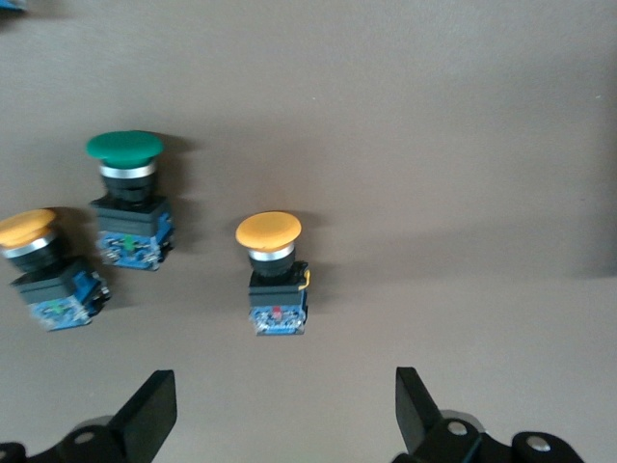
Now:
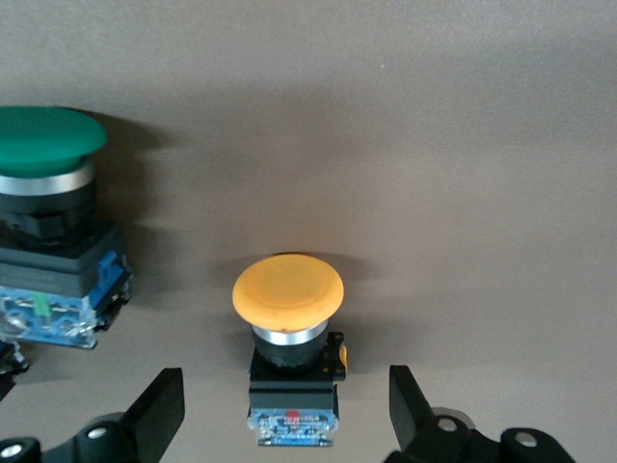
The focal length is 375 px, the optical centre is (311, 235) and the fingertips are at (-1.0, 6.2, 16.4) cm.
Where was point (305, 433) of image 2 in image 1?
[285, 324]
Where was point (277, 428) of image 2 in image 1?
[267, 321]
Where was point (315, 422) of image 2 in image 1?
[291, 315]
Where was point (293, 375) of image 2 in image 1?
[275, 283]
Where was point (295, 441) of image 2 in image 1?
[279, 331]
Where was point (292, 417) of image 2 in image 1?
[276, 312]
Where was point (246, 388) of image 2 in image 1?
[247, 296]
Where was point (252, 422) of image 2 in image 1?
[252, 317]
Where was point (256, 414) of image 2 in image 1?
[254, 311]
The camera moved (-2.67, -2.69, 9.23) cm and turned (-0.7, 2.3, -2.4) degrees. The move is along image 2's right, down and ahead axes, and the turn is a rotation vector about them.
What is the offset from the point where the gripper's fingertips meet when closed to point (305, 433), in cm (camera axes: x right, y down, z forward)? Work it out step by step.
Match in image 1: (285, 324)
Lens distortion: small
Corrected for the turn = (285, 324) rotated by (0.7, -2.3, 2.4) degrees = (266, 318)
Shift in y = 318 - 433 = -115 px
Pixels from centre = 318 - 235 = 83 px
Depth = (focal length × move down - pixels from centre × move ahead) / shift = (375 × (-2.69) - 83 × 9.23) / (-115) = (-1008.75 - 766.09) / (-115) = -1774.84 / (-115) = 15.4 cm
Right of the camera = (x - centre x) × depth / focal length = (305 - 311) × 15.4 / 375 = -0.2 cm
Down from the camera = (y - centre y) × depth / focal length = (433 - 235) × 15.4 / 375 = 8.1 cm
From the fingertips = (right, down, depth) - fingertips = (-0.2, 8.1, 15.4) - (-1.0, 6.2, 16.4) = (0.8, 1.9, -1.0) cm
Between the fingers? no
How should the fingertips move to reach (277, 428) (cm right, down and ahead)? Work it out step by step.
Match in image 1: (267, 321)
Lens distortion: small
Corrected for the turn = (267, 321) rotated by (0.7, -2.3, 2.4) degrees = (248, 314)
Shift in y = 314 - 428 = -114 px
Pixels from centre = 314 - 235 = 79 px
Depth = (focal length × move down - pixels from centre × move ahead) / shift = (375 × (-2.69) - 79 × 9.23) / (-114) = (-1008.75 - 729.17) / (-114) = -1737.92 / (-114) = 15.2 cm
Right of the camera = (x - centre x) × depth / focal length = (277 - 311) × 15.2 / 375 = -1.4 cm
Down from the camera = (y - centre y) × depth / focal length = (428 - 235) × 15.2 / 375 = 7.8 cm
From the fingertips = (right, down, depth) - fingertips = (-1.4, 7.8, 15.2) - (-1.0, 6.2, 16.4) = (-0.4, 1.6, -1.2) cm
Between the fingers? maybe
